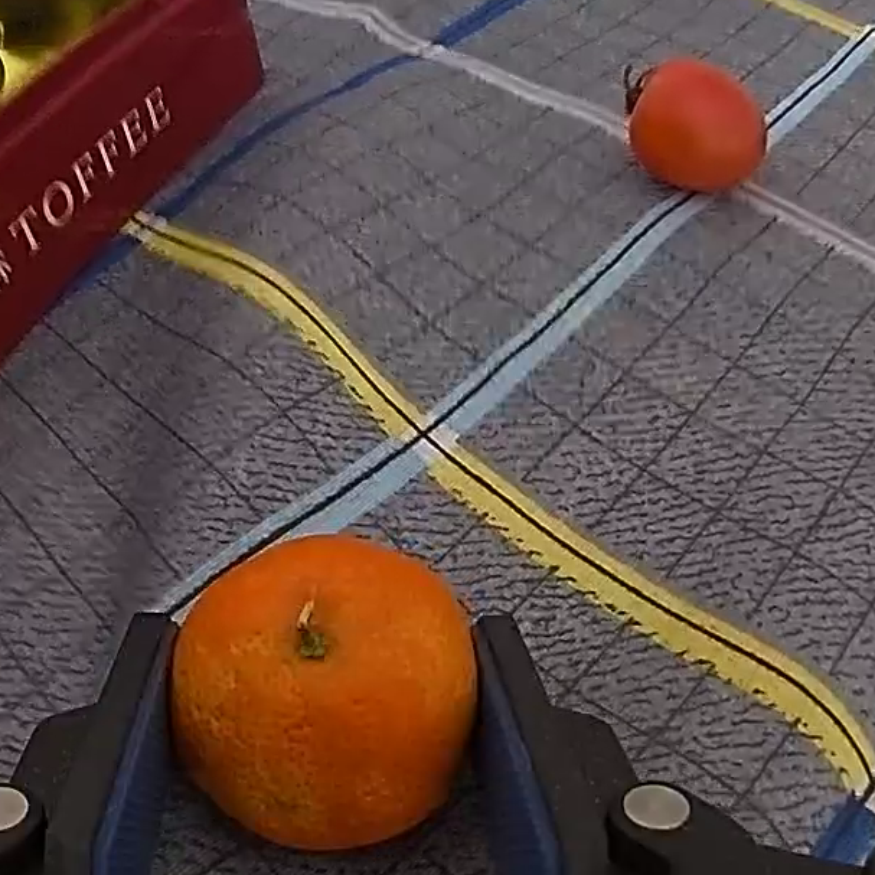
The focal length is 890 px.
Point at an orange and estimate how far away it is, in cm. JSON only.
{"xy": [322, 711], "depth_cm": 9.6}
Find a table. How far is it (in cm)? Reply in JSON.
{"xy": [758, 444], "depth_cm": 14.9}
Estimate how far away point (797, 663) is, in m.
0.12
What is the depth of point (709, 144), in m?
0.18
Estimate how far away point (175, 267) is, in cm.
20.7
